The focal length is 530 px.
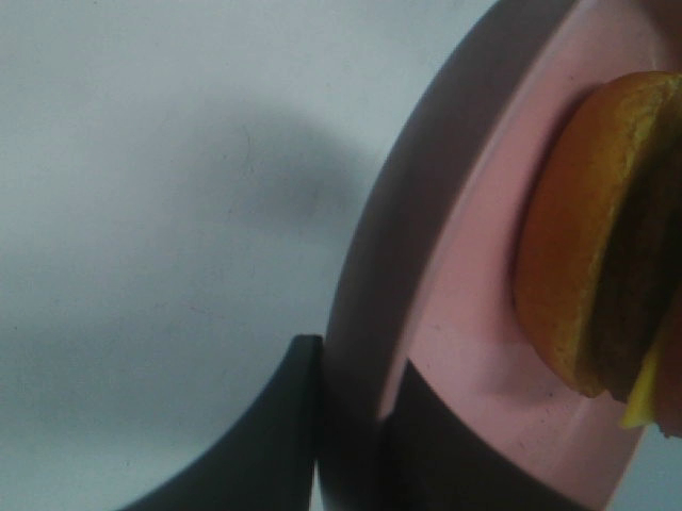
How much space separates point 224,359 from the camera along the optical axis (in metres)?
0.330

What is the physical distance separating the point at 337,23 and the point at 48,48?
0.536 feet

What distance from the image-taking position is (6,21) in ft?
0.693

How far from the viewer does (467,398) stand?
0.146 m

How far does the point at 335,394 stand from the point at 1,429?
0.772ft

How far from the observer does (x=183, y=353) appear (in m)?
0.308

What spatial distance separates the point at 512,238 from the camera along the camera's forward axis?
0.476ft

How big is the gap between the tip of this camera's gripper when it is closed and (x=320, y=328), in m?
0.265

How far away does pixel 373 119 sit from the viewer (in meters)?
0.366

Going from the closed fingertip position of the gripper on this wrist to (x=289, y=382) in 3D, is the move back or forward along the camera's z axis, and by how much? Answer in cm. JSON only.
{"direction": "back", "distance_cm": 2.8}

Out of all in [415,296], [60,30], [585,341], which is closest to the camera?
[415,296]

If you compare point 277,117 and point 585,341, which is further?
point 277,117

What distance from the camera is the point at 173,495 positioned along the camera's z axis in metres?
0.062

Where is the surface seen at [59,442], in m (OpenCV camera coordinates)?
(-0.141, 0.105, 0.270)

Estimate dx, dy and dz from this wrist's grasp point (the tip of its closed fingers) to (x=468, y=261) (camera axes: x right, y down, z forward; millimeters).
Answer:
(32, -24, 16)

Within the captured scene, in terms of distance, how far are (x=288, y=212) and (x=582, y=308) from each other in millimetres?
227

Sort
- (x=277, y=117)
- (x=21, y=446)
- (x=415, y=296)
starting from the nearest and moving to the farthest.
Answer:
(x=415, y=296) < (x=21, y=446) < (x=277, y=117)

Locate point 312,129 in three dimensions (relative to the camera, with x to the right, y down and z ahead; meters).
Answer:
(-0.017, -0.065, 0.331)

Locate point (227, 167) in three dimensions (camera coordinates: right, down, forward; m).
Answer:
(-0.063, -0.037, 0.296)

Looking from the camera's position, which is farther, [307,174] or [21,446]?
[307,174]

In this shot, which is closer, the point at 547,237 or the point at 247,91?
the point at 547,237

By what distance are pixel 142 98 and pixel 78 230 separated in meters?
0.069

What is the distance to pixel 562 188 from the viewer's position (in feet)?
0.445

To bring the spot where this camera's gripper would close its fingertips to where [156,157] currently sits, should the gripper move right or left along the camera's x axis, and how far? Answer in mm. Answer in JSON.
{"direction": "left", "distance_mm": 92}

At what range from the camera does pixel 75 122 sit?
238 millimetres

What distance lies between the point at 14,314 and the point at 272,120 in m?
0.162

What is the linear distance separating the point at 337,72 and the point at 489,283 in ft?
0.739
